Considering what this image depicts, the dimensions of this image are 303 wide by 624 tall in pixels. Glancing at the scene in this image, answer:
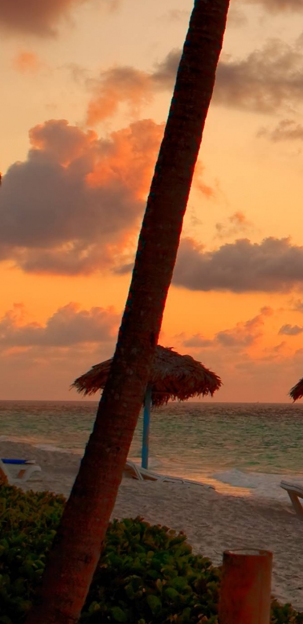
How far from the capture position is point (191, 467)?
3670 cm

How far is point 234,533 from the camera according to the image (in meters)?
10.9

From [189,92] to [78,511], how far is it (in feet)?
6.39

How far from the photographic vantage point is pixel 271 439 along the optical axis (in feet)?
186

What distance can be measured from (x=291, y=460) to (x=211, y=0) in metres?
40.7

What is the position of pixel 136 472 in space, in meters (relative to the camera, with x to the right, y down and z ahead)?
(-0.24, 2.56, 15.49)

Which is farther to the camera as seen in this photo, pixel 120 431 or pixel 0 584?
pixel 0 584

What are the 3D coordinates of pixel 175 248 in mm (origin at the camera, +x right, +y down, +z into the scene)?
(113, -299, 4249)

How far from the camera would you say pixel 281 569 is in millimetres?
9033

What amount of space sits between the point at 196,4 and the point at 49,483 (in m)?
11.3

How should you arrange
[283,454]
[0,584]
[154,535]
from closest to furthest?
[0,584] → [154,535] → [283,454]

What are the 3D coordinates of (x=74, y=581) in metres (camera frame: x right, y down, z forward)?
(-0.33, 1.15, 4.18)

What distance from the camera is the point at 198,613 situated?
5.60 metres

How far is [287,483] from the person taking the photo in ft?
42.6

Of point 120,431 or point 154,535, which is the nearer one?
point 120,431

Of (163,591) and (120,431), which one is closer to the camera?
(120,431)

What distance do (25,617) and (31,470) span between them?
9.28 m

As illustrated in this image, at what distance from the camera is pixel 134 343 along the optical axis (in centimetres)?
420

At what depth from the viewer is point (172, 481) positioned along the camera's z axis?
16135 millimetres

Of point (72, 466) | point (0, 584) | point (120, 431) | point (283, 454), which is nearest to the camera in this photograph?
point (120, 431)

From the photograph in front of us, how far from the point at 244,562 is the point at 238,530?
6.00 meters

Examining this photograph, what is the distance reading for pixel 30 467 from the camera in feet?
44.6

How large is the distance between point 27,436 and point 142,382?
168 feet
